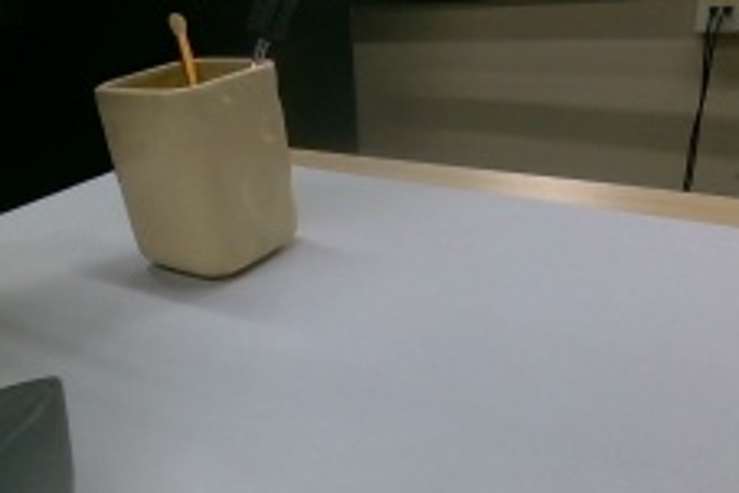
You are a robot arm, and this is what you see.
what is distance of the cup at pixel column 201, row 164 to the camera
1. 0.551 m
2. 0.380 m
2.
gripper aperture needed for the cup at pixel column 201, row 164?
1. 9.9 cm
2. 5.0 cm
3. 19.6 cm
1.
